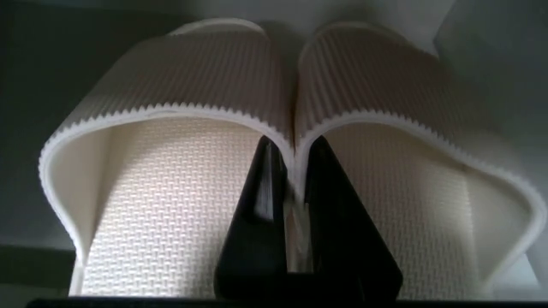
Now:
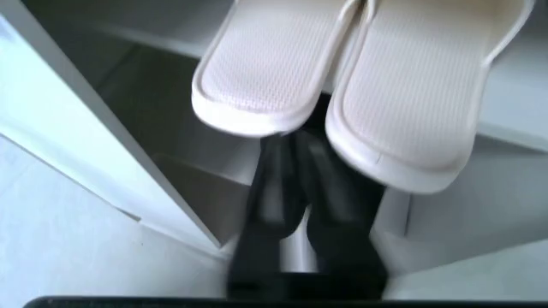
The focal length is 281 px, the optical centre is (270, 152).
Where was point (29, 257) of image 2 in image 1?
out of view
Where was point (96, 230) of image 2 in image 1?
out of view
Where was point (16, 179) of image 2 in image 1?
out of view
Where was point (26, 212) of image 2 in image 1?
out of view
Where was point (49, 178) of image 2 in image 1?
out of view
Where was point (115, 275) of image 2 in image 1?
out of view
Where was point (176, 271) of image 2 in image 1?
out of view
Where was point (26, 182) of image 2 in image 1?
out of view
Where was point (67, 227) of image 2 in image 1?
out of view
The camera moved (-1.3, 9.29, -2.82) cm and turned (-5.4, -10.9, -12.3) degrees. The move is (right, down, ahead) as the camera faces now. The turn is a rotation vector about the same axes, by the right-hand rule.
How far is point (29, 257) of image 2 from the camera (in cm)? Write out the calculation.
Same point in image 1: out of view, so can't triangulate
Estimated depth ≈ 73.1 cm
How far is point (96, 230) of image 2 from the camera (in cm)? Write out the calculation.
Same point in image 1: out of view, so can't triangulate
Estimated depth ≈ 75.2 cm
